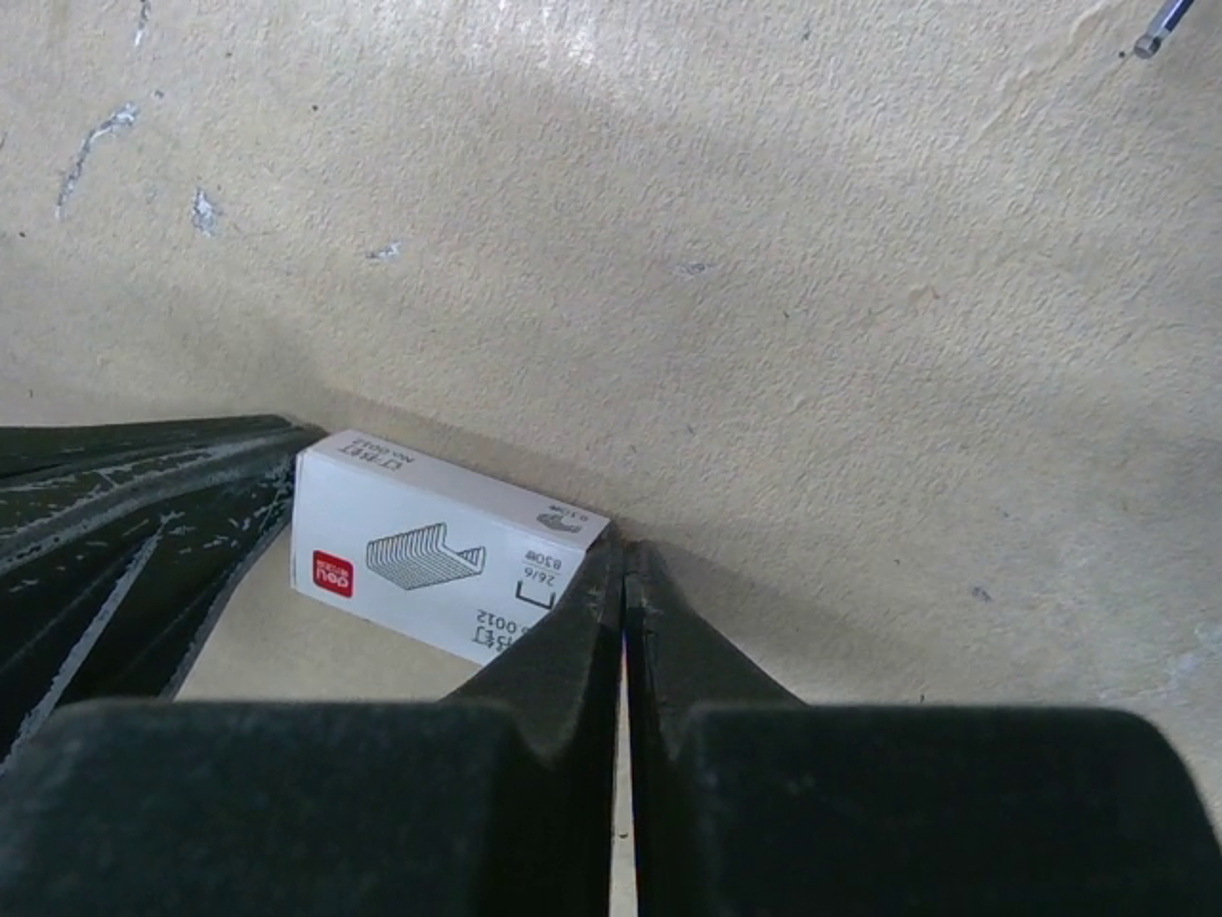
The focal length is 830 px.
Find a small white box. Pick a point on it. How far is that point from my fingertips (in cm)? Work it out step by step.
Where the fingertips would meet: pixel (623, 557), depth ≈ 15.0 cm
Small white box: pixel (434, 549), depth ≈ 14.4 cm
Forward = object depth - fingertip depth = 14.4 - 15.0 = -0.6 cm
Right of the fingertips ≈ -3.3 cm
Down from the fingertips ≈ -0.2 cm
Distance = sqrt(forward^2 + right^2 + down^2) = sqrt((-0.6)^2 + (-3.3)^2 + (-0.2)^2) = 3.4 cm
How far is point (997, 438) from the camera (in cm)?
12.8
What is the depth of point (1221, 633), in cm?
13.0
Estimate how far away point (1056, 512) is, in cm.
13.0
